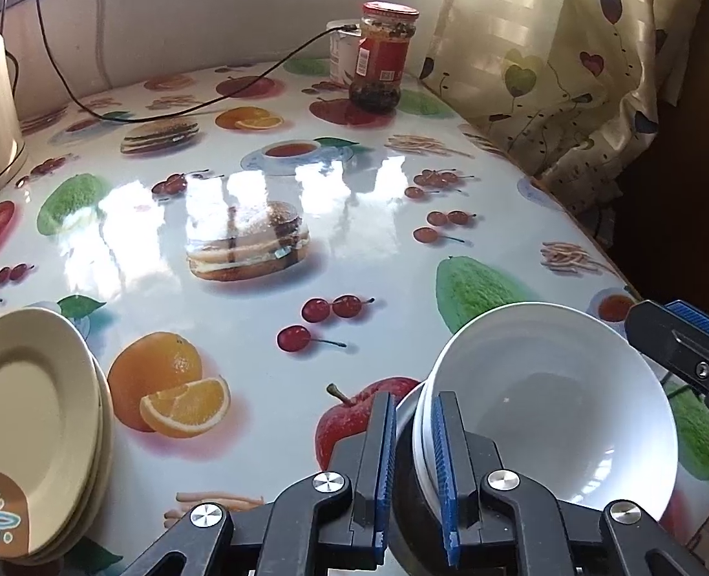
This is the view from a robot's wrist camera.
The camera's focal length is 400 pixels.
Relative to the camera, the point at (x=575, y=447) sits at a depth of 0.143 meters.
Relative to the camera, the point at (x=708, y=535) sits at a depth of 0.152 meters.
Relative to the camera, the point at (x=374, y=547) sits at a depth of 0.063 meters.
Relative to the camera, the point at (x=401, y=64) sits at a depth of 0.425 meters.
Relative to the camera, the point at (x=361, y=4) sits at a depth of 0.537 meters.
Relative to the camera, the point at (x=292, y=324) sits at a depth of 0.248 meters.
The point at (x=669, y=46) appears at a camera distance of 0.552 meters.
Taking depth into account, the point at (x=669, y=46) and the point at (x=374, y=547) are 1.030 meters apart.
